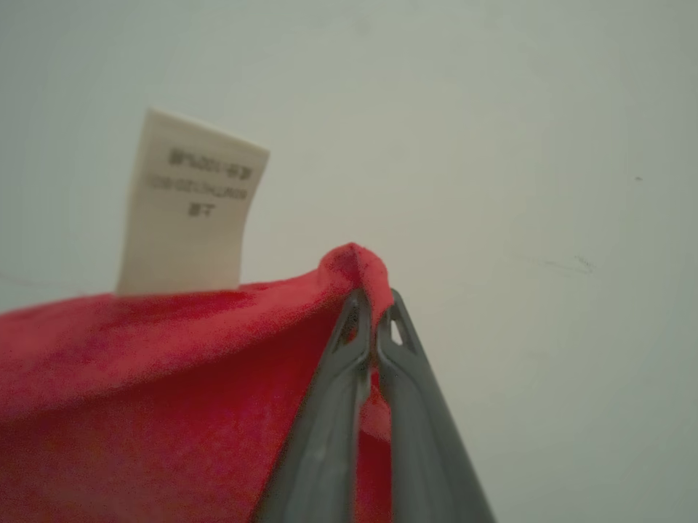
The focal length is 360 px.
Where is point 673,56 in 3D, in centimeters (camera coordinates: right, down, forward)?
(37.5, -24.0, 36.3)

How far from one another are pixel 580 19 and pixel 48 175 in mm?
687

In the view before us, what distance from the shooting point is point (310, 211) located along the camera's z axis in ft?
1.402

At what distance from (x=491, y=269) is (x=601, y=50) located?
28.8 centimetres

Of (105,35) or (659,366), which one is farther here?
(105,35)

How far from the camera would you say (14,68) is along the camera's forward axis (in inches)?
19.16

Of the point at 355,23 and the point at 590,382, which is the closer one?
the point at 590,382

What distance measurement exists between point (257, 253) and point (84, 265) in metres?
0.234

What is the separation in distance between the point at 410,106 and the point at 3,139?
0.537 metres

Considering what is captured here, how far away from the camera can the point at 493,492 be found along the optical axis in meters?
0.377

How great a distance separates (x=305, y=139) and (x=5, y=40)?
0.435 meters

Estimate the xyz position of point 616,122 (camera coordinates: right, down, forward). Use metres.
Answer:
(0.295, -0.155, 0.361)

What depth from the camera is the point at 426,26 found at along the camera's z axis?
408 millimetres

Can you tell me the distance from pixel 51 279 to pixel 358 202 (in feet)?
1.380

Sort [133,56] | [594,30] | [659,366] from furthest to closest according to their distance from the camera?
[133,56] > [594,30] > [659,366]

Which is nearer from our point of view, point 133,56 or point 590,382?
point 590,382

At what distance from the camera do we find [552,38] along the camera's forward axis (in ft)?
1.261

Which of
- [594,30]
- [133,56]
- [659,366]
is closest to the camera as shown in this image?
[659,366]

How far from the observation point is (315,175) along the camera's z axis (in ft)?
1.398

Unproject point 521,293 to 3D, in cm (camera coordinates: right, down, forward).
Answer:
(18.9, 3.5, 37.5)

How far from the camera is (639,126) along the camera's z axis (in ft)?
1.169

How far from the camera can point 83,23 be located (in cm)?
47.7

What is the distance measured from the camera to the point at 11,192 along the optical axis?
19.42 inches
